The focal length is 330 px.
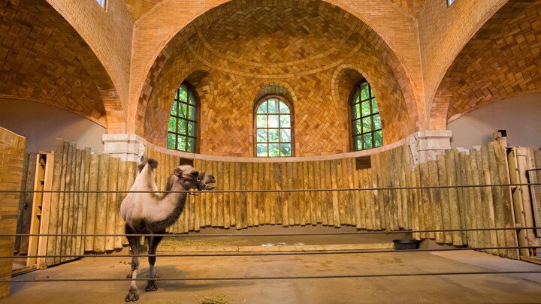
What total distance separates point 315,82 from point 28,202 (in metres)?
9.00

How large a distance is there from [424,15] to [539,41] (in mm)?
2657

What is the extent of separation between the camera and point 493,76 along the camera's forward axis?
28.8 feet

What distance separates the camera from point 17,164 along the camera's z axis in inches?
175

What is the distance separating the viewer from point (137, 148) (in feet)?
28.0

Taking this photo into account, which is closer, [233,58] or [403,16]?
[403,16]

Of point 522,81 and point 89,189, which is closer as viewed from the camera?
point 89,189

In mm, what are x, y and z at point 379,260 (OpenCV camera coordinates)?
(2270, 2262, 6879)

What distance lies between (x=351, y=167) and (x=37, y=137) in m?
9.30

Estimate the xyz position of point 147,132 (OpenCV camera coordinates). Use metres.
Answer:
(-3.47, -0.55, 9.35)

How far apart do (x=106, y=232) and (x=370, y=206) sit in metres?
7.30

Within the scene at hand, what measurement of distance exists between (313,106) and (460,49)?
529 cm

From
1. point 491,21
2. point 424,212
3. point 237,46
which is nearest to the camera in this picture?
point 491,21

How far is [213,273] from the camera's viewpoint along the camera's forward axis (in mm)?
5773

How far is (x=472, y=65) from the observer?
8141 mm

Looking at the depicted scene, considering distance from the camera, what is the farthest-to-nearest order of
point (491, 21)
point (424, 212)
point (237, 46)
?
point (237, 46) → point (424, 212) → point (491, 21)

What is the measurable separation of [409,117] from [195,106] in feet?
22.9

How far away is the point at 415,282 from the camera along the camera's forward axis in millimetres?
4766

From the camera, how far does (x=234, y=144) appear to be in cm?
1173

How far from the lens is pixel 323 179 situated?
36.8ft

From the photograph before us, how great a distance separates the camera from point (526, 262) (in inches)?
243

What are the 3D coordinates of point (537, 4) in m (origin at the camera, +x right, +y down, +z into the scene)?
(5.27, -2.91, 6.54)
